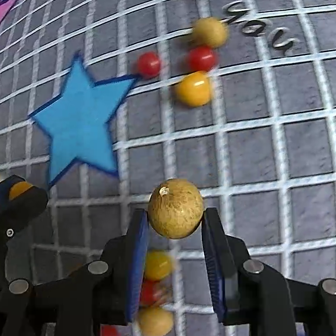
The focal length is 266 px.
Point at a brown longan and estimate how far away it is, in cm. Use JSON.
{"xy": [175, 215], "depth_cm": 10.9}
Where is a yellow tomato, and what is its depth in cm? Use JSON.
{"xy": [194, 89], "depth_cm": 17.5}
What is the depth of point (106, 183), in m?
0.209
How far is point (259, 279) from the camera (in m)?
0.069
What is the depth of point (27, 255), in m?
0.230
